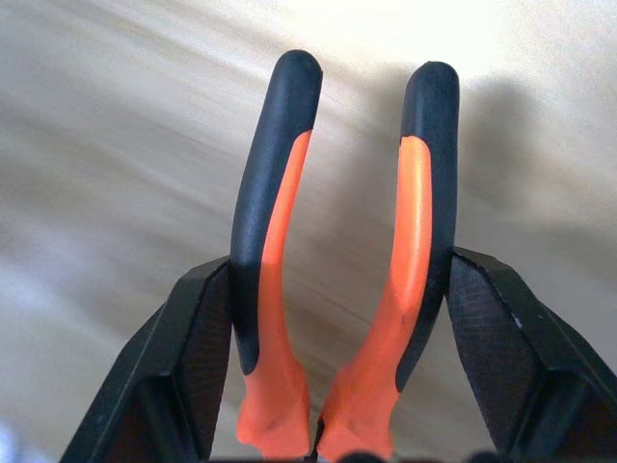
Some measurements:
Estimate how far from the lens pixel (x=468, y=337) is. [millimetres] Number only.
84
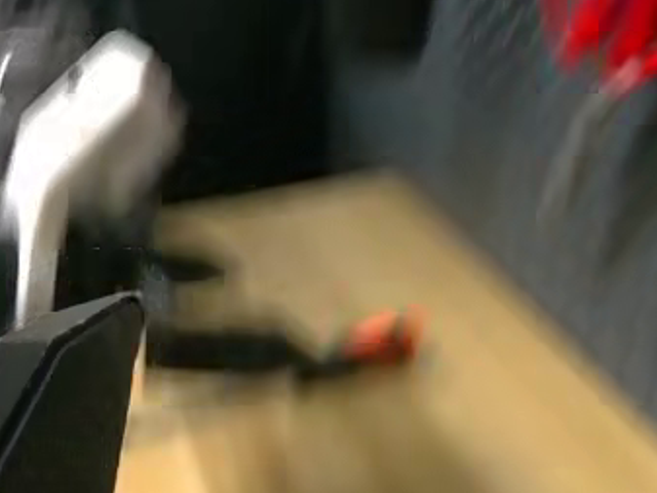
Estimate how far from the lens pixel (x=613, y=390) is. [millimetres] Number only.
437
